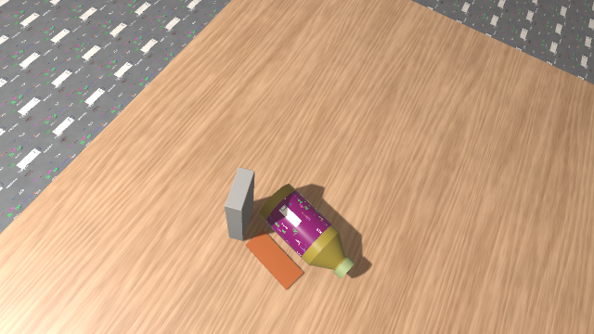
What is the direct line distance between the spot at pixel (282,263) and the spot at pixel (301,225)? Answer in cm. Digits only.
7.4

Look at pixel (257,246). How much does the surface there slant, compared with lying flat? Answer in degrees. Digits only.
0

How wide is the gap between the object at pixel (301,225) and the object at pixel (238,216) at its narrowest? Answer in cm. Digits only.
1.3

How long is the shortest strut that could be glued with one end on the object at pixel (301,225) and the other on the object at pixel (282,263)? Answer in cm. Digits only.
1.5

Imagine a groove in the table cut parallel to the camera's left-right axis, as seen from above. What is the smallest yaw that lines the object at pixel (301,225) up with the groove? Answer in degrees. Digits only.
44

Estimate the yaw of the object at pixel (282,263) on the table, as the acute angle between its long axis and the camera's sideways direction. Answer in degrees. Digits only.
45

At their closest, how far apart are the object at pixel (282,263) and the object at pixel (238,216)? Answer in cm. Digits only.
0.7

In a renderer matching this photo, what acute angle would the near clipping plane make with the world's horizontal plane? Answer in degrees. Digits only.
28

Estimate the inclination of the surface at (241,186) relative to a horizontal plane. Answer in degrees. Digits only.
0

